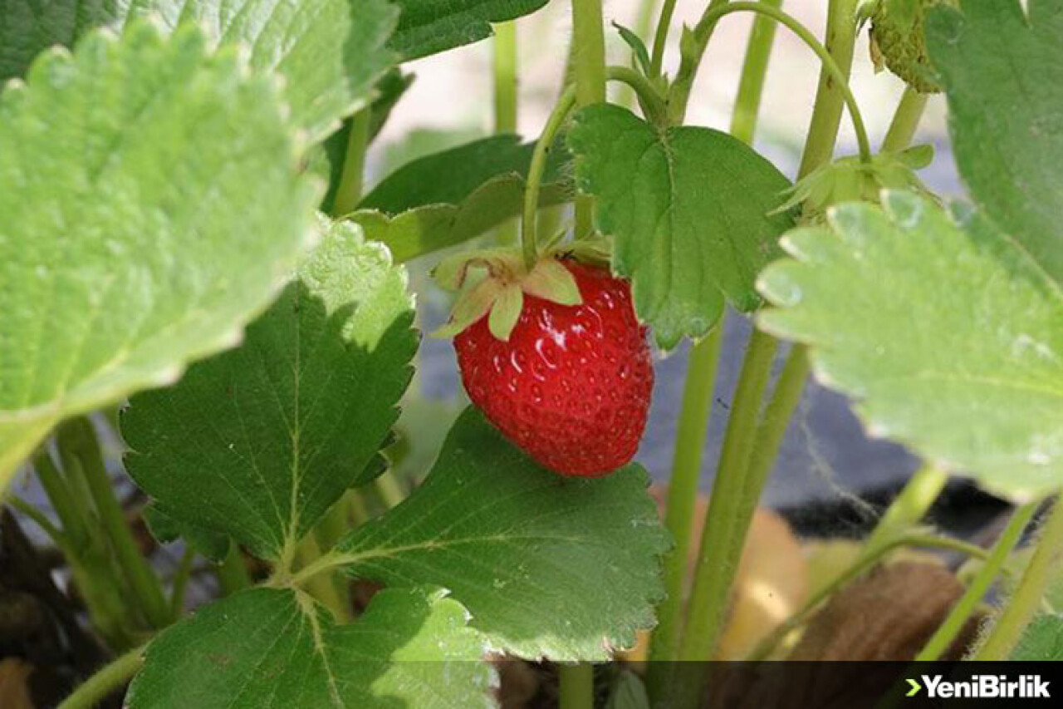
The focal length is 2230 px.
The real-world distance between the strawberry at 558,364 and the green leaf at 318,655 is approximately 5.5 centimeters.
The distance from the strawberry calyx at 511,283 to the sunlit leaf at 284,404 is 3.8 centimeters.
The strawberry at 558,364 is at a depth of 32.6 centimeters.
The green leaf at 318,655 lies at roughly 32.4 centimeters from the camera.
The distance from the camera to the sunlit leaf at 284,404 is 33.2 centimeters.
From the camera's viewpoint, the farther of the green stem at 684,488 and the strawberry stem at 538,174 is the green stem.
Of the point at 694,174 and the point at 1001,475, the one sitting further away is the point at 694,174.
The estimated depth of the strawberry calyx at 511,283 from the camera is 32.9 centimeters.
